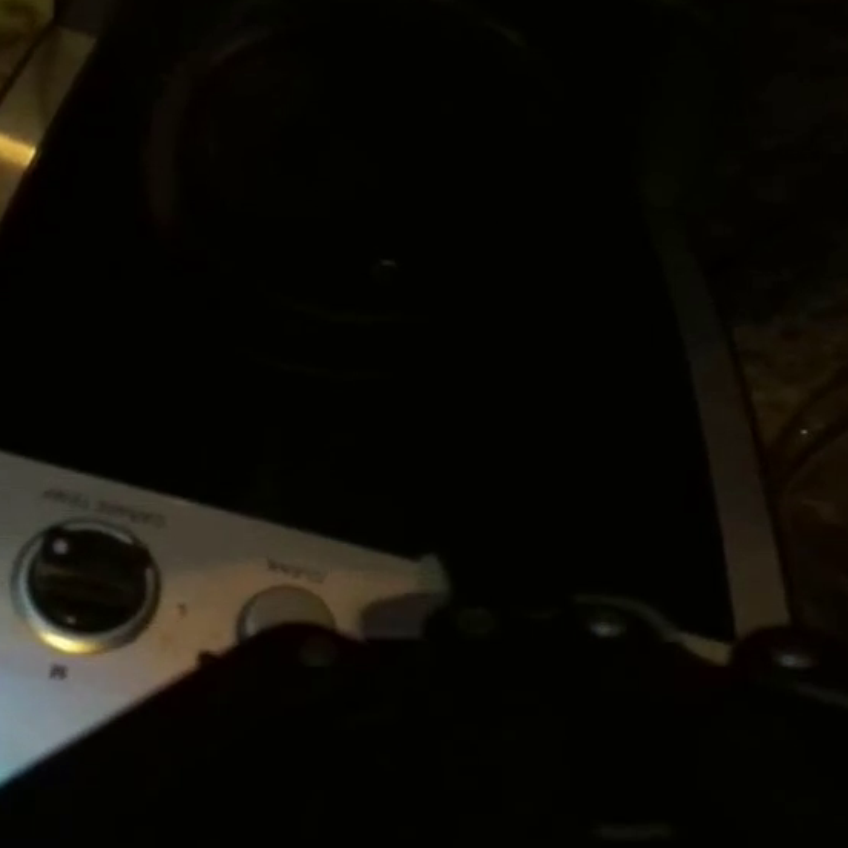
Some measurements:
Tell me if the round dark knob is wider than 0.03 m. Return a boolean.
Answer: false
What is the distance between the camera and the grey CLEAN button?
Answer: 0.160 m, roughly.
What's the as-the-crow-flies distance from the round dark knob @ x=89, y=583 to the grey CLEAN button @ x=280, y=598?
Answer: My estimate is 0.027 m.
